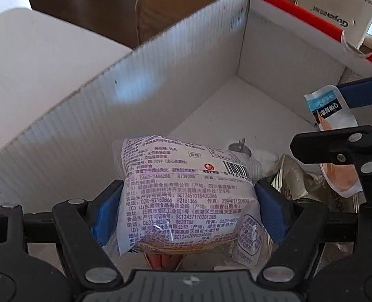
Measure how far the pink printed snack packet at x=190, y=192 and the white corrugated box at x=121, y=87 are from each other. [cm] 9.6cm
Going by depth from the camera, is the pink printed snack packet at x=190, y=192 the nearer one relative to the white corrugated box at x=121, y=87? yes
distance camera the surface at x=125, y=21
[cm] 160.6cm
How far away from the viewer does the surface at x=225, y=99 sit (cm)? 29.7cm
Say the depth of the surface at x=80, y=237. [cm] 7.9cm
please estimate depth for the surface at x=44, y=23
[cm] 36.8cm
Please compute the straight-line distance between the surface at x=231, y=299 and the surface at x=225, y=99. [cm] 25.5cm
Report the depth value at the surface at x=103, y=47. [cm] 34.2cm
